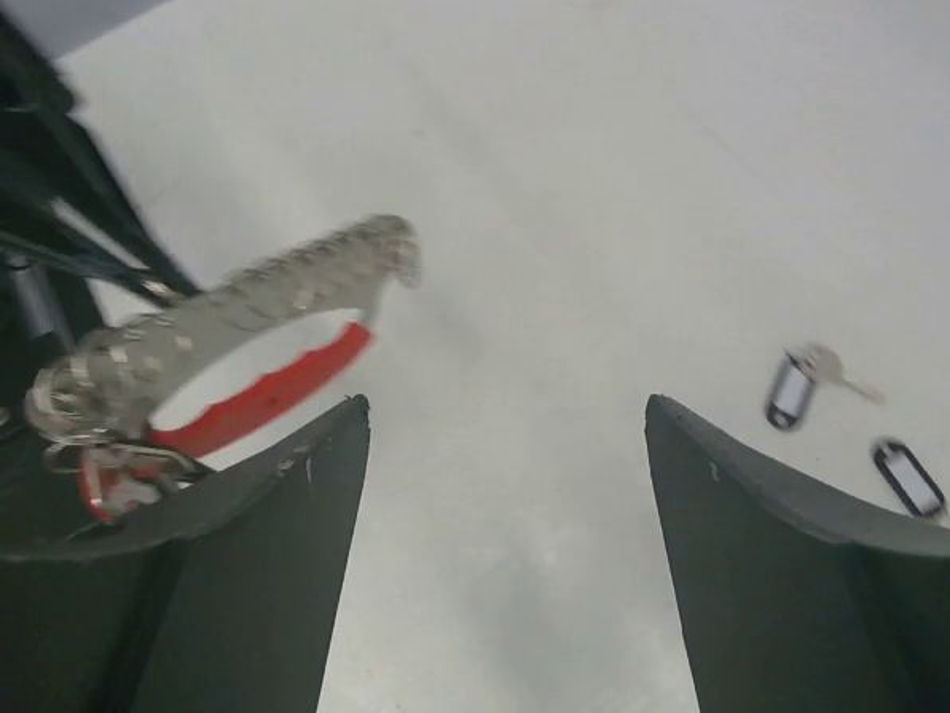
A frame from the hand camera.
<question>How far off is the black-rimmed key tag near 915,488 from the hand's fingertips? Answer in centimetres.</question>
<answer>31</answer>
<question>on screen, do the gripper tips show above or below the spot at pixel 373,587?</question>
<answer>above</answer>
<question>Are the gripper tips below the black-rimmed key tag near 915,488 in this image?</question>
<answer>no</answer>
